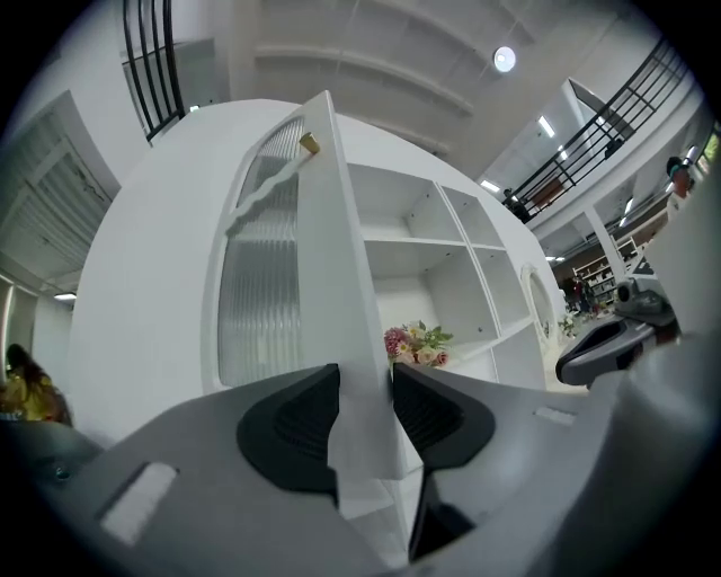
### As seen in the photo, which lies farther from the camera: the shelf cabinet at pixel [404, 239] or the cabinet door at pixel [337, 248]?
The shelf cabinet.

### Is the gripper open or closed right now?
It is mostly closed, with its black fingertips on either side of a white door's edge.

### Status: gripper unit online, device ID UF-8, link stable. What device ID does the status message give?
The device ID is UF-8.

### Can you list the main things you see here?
White cabinet, ribbed glass door, flowers, gripper, railings, ceiling lights, people

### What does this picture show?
A gripper with black fingertips is at the edge of an open white cabinet door with a ribbed glass panel, in a bright room with railings overhead and people in the background.

